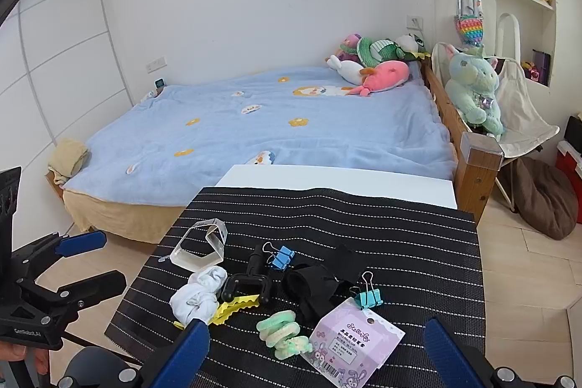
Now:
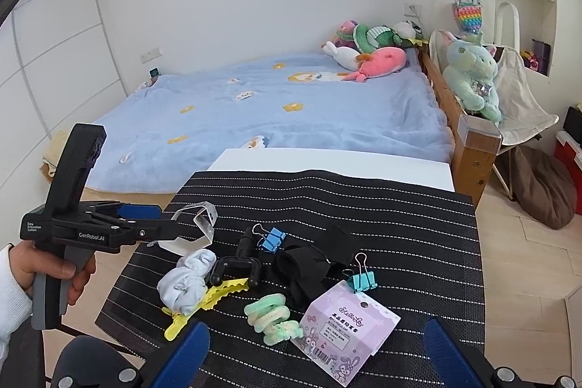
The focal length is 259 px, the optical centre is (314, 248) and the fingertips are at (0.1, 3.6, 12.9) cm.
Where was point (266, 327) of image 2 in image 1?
[278, 342]
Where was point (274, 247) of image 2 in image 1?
[283, 265]
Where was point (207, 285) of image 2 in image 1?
[219, 300]
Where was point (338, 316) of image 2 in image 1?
[346, 332]
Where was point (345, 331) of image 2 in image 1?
[353, 346]
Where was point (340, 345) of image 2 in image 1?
[348, 359]
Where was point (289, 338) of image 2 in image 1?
[300, 352]
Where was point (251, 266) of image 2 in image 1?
[261, 284]
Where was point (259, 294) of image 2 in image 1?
[270, 310]
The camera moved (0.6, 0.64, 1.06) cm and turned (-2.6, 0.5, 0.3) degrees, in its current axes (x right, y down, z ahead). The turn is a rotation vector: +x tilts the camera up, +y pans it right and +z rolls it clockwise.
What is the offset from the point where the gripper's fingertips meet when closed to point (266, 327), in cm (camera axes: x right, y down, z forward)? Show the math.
In image 1: (278, 342)
Lens distortion: too large to triangulate
Estimated depth ≈ 19.2 cm
Right of the camera ≈ -3.7 cm
Down from the camera ≈ 6.1 cm
From the fingertips = (right, down, depth) − fingertips = (-3.7, 6.1, 19.2) − (0.1, 3.6, 12.9) = (-3.8, 2.5, 6.3) cm
Between the fingers? no
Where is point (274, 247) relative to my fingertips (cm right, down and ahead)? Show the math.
In image 1: (283, 265)
Lens distortion: small
With the camera's turn undone = (283, 265) rotated by (2.6, -0.5, -0.3) degrees = (281, 253)
Disparity in x = 281 − 274 = 7 px, too small to triangulate
Estimated depth ≈ 26.1 cm
Right of the camera = (x − centre x) × depth ÷ focal length = (274 − 314) × 26.1 ÷ 259 = -4.0 cm
Down from the camera = (y − centre y) × depth ÷ focal length = (247 − 248) × 26.1 ÷ 259 = -0.1 cm
From the fingertips = (right, down, depth) − fingertips = (-4.0, -0.1, 26.1) − (0.1, 3.6, 12.9) = (-4.1, -3.7, 13.2) cm
Between the fingers? no
